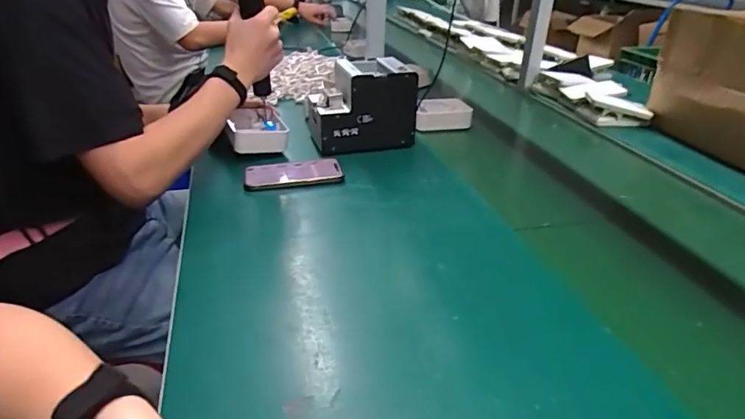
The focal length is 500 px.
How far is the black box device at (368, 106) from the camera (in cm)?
94.7
